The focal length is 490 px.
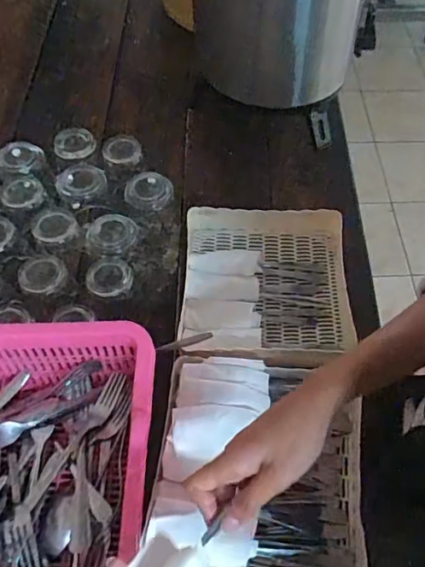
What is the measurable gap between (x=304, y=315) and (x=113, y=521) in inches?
12.59

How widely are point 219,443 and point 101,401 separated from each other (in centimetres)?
14.8

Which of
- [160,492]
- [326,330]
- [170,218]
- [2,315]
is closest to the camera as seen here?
[160,492]

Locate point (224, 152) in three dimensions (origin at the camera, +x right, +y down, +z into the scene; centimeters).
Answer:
(2.2, -21.1, 79.8)

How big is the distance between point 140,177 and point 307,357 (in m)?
0.315

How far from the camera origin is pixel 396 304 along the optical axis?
4.591 ft

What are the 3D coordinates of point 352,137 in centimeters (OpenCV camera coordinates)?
(51.5, -53.4, 175.2)

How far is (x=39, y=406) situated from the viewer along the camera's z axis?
55.7cm

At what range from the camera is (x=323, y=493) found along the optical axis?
52.2 centimetres

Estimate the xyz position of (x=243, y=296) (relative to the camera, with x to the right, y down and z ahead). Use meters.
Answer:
(0.044, 0.018, 0.645)

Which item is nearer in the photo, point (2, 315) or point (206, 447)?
point (206, 447)

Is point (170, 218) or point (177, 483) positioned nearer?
point (177, 483)

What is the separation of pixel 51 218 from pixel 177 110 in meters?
0.314

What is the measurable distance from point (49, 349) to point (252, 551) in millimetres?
285

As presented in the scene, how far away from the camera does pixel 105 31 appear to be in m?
1.071

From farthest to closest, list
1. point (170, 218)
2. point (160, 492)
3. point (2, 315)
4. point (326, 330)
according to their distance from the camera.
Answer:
point (170, 218) → point (326, 330) → point (2, 315) → point (160, 492)

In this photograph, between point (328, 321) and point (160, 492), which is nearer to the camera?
point (160, 492)

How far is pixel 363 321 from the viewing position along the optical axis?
0.632m

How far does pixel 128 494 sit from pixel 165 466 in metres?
0.067

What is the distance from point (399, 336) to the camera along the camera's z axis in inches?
14.83

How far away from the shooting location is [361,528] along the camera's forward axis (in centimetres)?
49.8

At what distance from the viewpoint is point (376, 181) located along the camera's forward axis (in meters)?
1.655

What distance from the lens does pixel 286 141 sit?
0.777 meters
